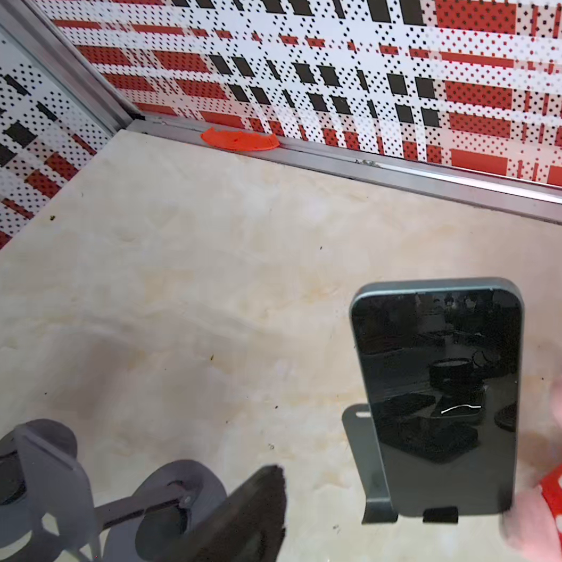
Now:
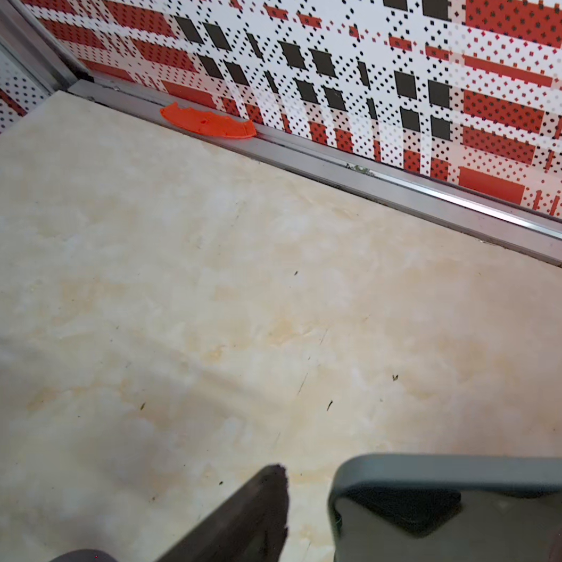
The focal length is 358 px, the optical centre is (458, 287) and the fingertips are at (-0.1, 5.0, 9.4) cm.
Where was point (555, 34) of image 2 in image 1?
[509, 23]
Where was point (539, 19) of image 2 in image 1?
[494, 13]
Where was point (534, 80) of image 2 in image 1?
[499, 64]
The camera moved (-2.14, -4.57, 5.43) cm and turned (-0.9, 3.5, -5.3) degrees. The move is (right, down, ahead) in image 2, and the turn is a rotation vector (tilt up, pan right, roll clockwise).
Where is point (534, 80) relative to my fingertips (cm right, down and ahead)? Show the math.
Same point in image 1: (499, 64)
Lens distortion: small
Without the rotation = (499, 64) rotated by (0.9, -3.5, 5.3) degrees = (498, 61)
Shift in x = 498 − 534 = -36 px
Pixels from centre = 498 − 458 = 40 px
Depth = (focal length × move right − pixels from centre × move ahead) / shift = (358 × (-2.14) − 40 × 5.43) / (-36) = (-766.12 − 217.2) / (-36) = -983.32 / (-36) = 27.3 cm
Right of the camera ≈ 5.8 cm
Down from the camera ≈ -14.8 cm
Offset = (right, down, depth) − fingertips = (5.8, -14.8, 27.3) − (-0.1, 5.0, 9.4) = (5.9, -19.8, 17.9) cm
Is that point where the fingertips would close? no
